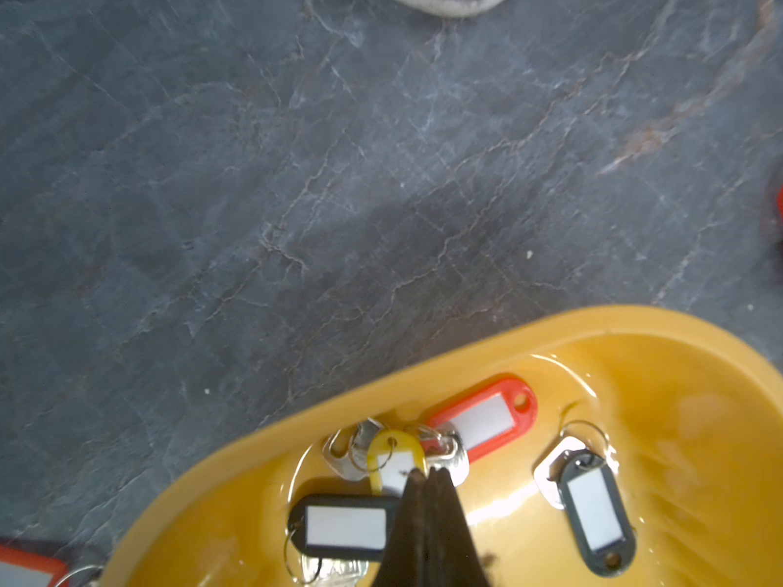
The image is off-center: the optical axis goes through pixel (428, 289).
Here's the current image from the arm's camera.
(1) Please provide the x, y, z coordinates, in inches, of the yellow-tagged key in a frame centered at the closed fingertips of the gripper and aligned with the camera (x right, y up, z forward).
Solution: (-0.5, -0.1, 1.1)
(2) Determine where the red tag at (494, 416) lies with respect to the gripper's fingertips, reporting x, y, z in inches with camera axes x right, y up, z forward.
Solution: (1.0, 0.2, 1.3)
